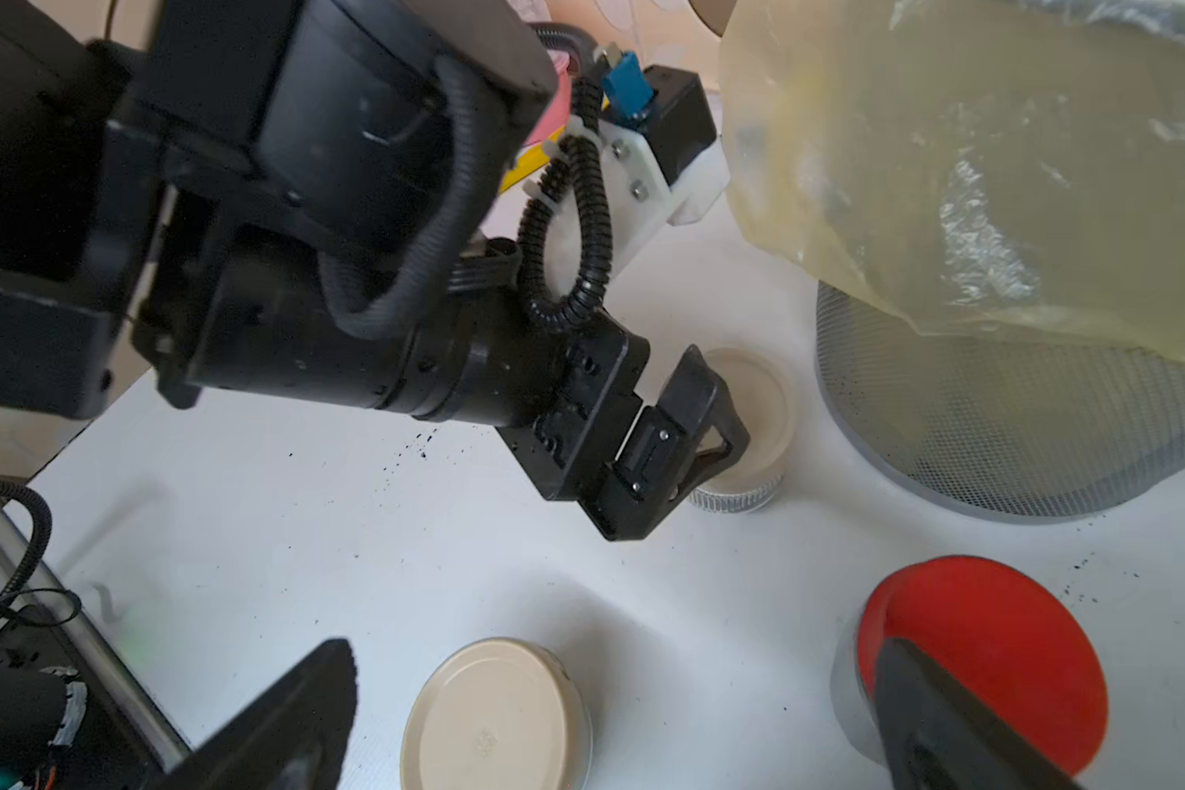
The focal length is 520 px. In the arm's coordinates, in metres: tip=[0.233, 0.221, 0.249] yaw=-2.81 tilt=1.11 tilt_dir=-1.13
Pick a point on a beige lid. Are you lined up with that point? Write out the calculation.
Beige lid: at (495, 756)
Where the gripper would land if lowered straight down: (700, 751)
Gap right in the picture ≈ -0.090 m
Gap up in the picture ≈ -0.005 m
Picture right, in the arm's axes = (cos(yaw), sin(yaw)) = (cos(-2.81), sin(-2.81)) = (-0.946, -0.326)
Picture up, in the arm's axes = (-sin(yaw), cos(yaw)) = (0.326, -0.946)
Move = gap right * picture right + gap up * picture up = -0.090 * (-0.946, -0.326) + (-0.005) * (0.326, -0.946) = (0.084, 0.034) m
Target = tip + move = (0.233, 0.221) + (0.084, 0.034) = (0.317, 0.255) m
Length of the move = sqrt(0.084^2 + 0.034^2) = 0.091 m
Lined up (within 0.02 m)? 0.091 >= 0.02, so no
